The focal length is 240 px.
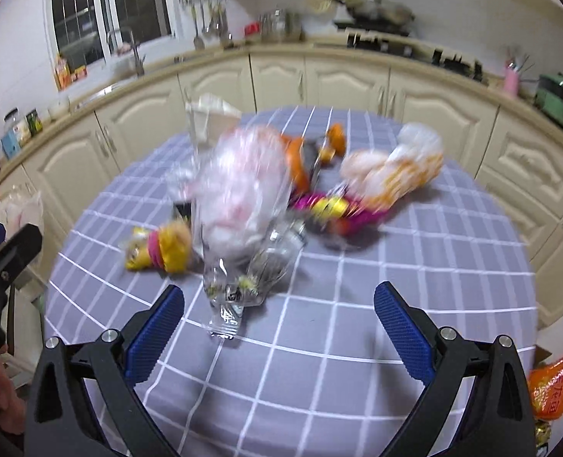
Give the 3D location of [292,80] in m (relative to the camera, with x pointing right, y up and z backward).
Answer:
(0.052, 0.706, -0.970)

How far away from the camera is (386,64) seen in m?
0.623

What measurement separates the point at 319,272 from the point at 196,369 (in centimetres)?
11.2

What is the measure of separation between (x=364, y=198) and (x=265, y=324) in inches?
4.97

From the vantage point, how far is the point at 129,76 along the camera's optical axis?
1.054 metres

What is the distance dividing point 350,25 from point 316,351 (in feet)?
3.776

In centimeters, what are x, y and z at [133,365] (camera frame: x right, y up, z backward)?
(-5.0, -4.7, -5.9)

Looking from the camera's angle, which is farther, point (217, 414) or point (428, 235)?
point (428, 235)

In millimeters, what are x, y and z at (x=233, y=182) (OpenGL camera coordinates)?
(-34, 33, -167)

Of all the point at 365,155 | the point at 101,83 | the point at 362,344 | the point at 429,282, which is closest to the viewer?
the point at 362,344

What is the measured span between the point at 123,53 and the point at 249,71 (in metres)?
0.792

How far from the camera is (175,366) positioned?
0.128m

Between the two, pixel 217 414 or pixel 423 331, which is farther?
pixel 217 414

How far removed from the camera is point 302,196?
0.206 m

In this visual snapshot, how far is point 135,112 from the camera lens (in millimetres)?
825

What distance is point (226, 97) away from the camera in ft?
3.663

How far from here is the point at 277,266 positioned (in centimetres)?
16.4

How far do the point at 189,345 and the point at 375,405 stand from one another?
12.6 cm

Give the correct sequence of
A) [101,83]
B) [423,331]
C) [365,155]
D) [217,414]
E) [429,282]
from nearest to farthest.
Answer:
[423,331] → [217,414] → [429,282] → [365,155] → [101,83]

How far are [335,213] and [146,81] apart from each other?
1100 mm

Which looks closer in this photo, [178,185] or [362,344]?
[362,344]

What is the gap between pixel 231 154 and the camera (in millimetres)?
178

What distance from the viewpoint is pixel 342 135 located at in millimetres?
261
